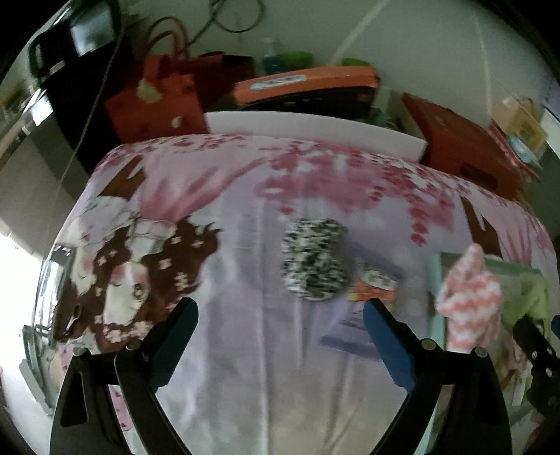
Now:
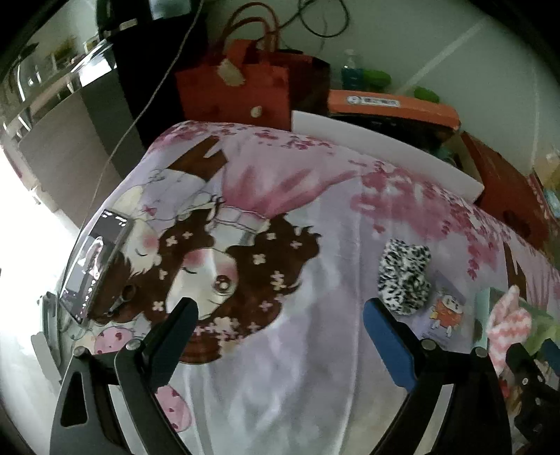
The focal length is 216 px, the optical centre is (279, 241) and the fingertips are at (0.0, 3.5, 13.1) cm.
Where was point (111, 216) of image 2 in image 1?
[60, 248]
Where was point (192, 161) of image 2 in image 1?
[118, 184]
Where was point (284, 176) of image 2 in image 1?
[192, 179]
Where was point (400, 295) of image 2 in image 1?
[304, 279]
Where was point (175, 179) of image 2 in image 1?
[104, 204]
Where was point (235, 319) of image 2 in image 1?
[150, 321]
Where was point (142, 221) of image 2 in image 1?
[81, 248]
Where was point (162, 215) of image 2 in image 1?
[94, 239]
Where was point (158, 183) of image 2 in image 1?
[92, 211]
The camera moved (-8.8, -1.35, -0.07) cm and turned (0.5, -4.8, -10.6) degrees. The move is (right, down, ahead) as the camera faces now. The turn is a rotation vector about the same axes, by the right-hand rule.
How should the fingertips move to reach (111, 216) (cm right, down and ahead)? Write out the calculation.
Match in image 1: (60, 248)
Lens distortion: too large to triangulate
Depth: about 23.2 cm
Right of the camera: about -23.4 cm
Down from the camera: about -3.5 cm
Offset = (right, down, depth) - fingertips = (-23.4, -3.5, 23.2) - (0.0, 3.5, 13.1) = (-23.4, -7.0, 10.1) cm
Between the fingers? no
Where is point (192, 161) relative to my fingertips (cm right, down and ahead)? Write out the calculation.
Match in image 1: (118, 184)
Lens distortion: too large to triangulate
Depth: about 29.9 cm
Right of the camera: about -13.4 cm
Down from the camera: about -12.3 cm
Offset = (right, down, depth) - fingertips = (-13.4, -12.3, 29.9) - (0.0, 3.5, 13.1) = (-13.4, -15.8, 16.8) cm
Between the fingers? no
